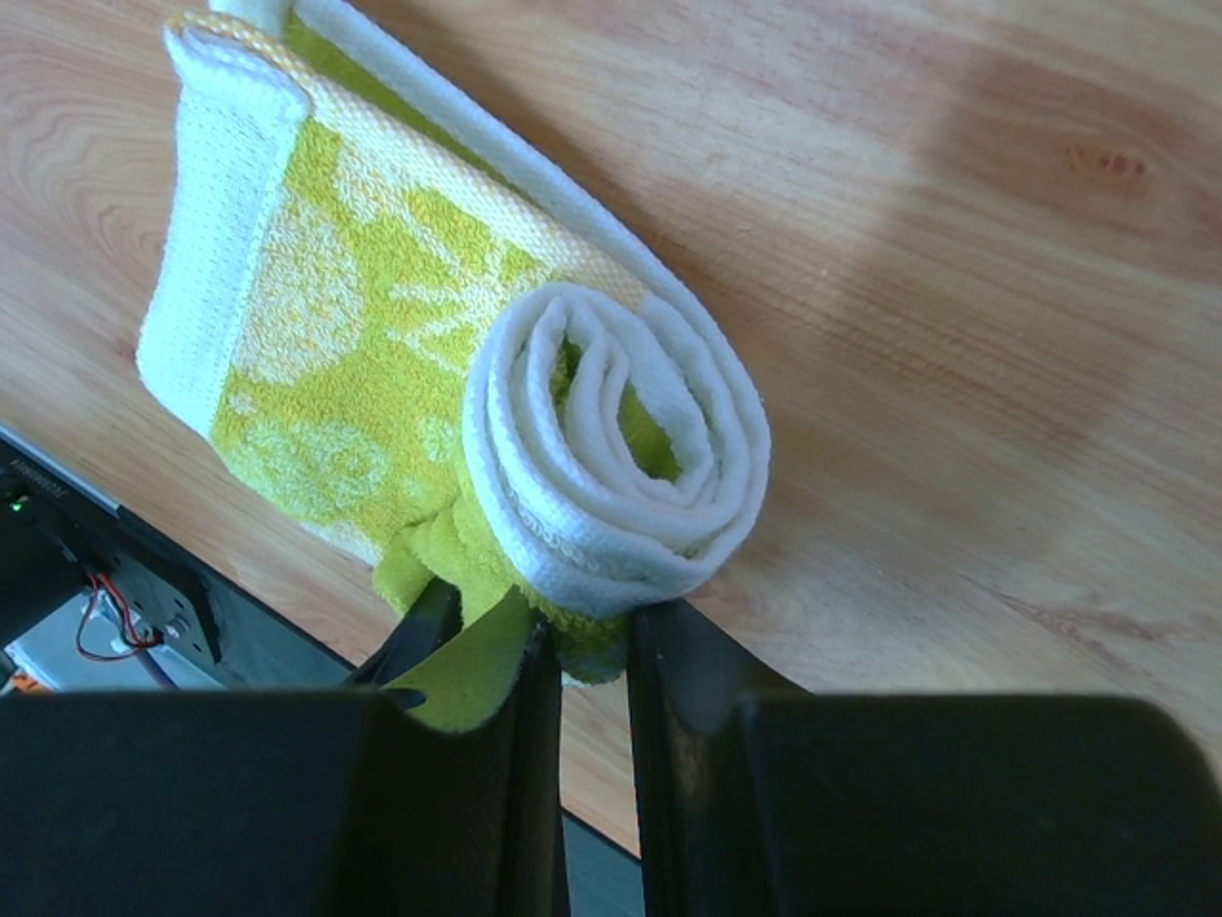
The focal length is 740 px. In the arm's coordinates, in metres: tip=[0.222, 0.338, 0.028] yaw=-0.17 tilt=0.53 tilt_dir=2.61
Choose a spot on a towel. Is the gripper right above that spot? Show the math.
Towel: pixel (405, 325)
Spot straight below the gripper: (630, 513)
Gap right in the image ≈ -0.037 m
Gap up in the image ≈ 0.043 m
Image right, in the arm's axes = (cos(yaw), sin(yaw)) = (cos(-0.17), sin(-0.17)) = (0.986, -0.169)
Image up, in the arm's axes = (-sin(yaw), cos(yaw)) = (0.169, 0.986)
Move = gap right × image right + gap up × image up = -0.037 × (0.986, -0.169) + 0.043 × (0.169, 0.986) = (-0.029, 0.049) m
New position = tip + move = (0.222, 0.338) + (-0.029, 0.049) = (0.193, 0.387) m
Distance to move = √((-0.029)² + 0.049²) = 0.057 m
Lined up (within 0.02 m)? 0.057 ≥ 0.02, so no
